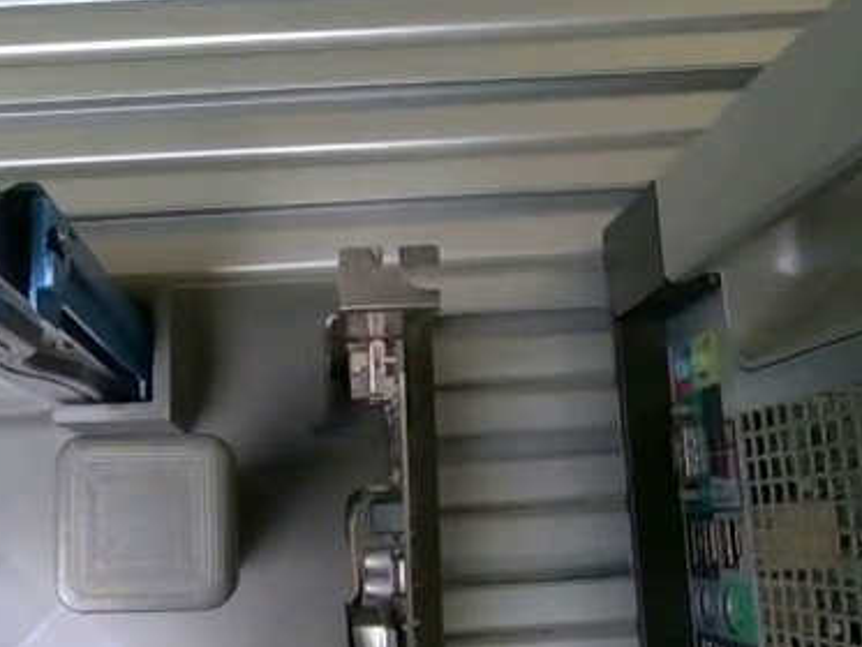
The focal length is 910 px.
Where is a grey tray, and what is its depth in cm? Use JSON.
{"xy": [269, 417], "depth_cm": 28.9}
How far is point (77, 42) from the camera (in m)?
0.31
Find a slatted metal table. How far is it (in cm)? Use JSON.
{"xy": [269, 21], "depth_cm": 30.8}
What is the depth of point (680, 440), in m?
0.27
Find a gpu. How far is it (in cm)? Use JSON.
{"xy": [387, 576], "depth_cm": 21.2}
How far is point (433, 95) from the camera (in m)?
0.31
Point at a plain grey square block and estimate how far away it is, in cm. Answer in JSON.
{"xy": [146, 525], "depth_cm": 14.6}
